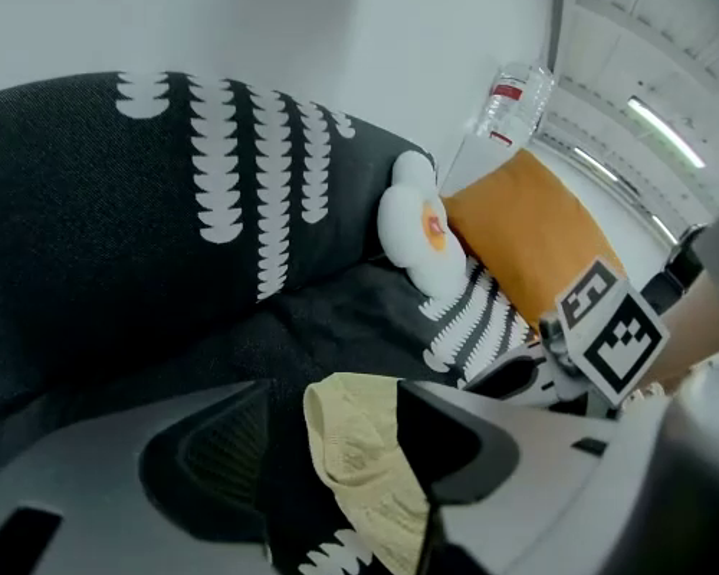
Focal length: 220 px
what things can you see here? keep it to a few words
couch, cushions, pale yellow cloth, plastic bottle, grippers, ceiling lights
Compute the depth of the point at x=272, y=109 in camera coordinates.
18.7 cm
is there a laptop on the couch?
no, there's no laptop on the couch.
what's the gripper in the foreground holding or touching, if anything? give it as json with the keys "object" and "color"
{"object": "cloth", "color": "pale yellow"}
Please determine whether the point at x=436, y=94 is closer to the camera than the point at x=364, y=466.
Nope
